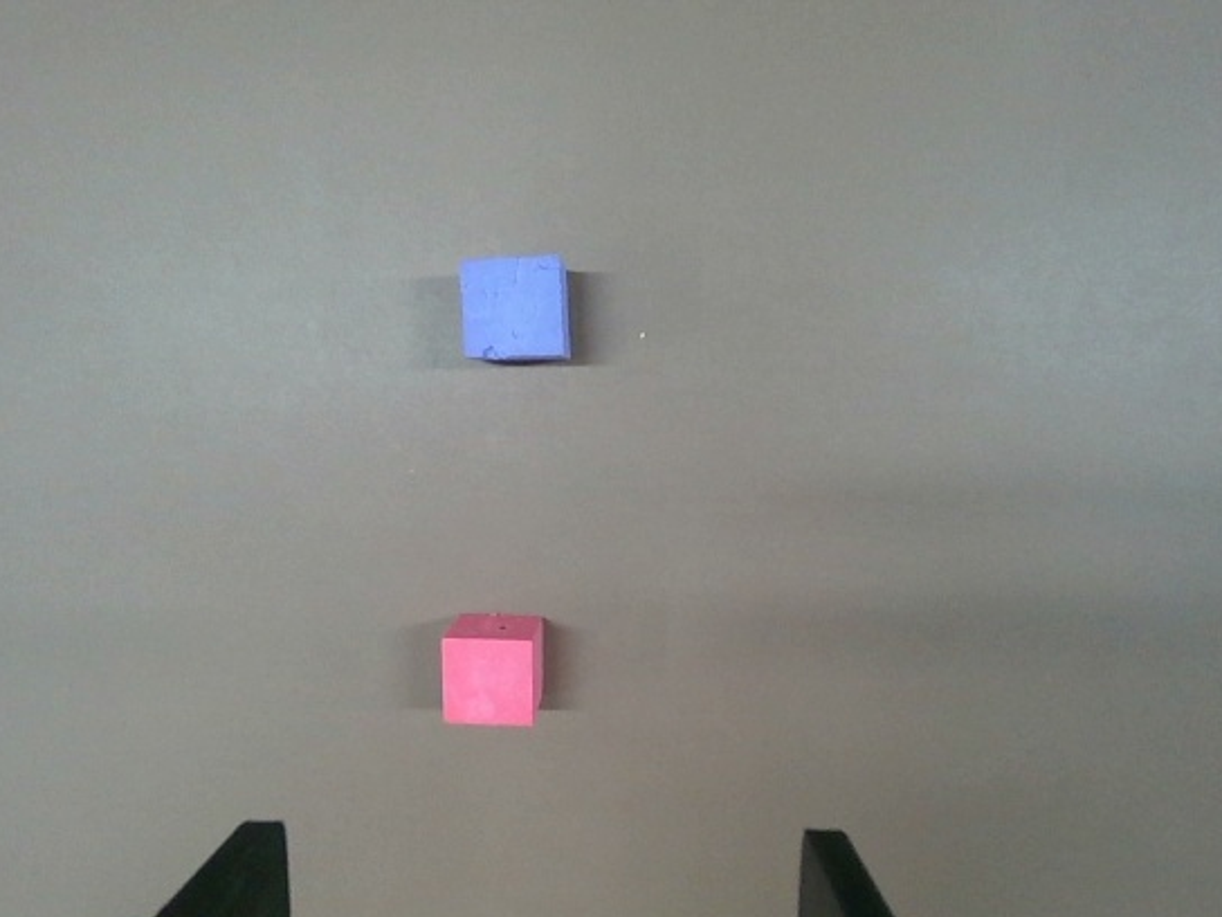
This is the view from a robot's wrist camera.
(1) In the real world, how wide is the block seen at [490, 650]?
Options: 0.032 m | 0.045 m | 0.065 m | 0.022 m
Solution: 0.065 m
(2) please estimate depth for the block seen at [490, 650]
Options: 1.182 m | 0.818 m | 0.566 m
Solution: 0.566 m
